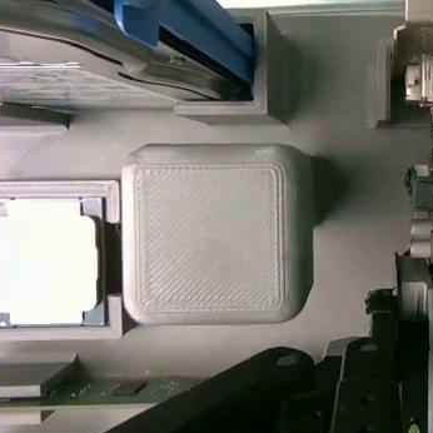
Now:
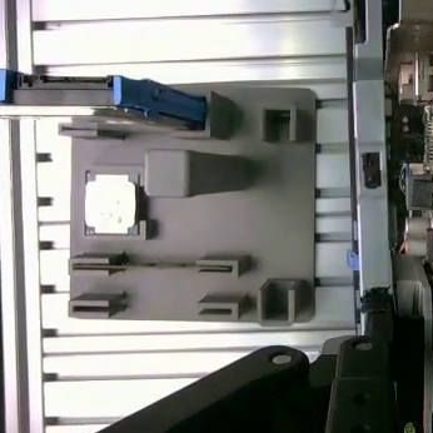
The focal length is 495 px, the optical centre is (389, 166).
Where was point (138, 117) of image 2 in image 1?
[91, 28]
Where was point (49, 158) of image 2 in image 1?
out of view
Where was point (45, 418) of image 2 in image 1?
out of view
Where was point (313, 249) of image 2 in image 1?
out of view
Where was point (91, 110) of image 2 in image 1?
out of view
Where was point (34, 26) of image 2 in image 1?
out of view
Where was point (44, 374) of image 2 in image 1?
out of view
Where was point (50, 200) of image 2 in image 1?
out of view
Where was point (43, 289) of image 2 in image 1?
out of view
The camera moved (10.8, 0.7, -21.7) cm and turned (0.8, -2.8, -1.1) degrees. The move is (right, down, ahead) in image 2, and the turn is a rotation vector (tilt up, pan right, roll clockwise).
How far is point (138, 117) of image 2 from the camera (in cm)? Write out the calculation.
Match in image 1: (91, 28)
Lens distortion: small
With the camera's turn undone = (91, 28) rotated by (-0.8, 2.8, 1.1) degrees = (127, 34)
Shift in y = 34 - 117 = -83 px
Pixels from centre = 34 - 166 = -132 px
Depth = (focal length * move down - pixels from centre * move ahead) / shift = (495 * 0.7 - (-132) * (-21.7)) / (-83) = (346.5 - 2864.4) / (-83) = -2517.9 / (-83) = 30.3 cm
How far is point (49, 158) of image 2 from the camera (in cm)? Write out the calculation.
Match in image 1: out of view, so can't triangulate
Depth: about 44.1 cm
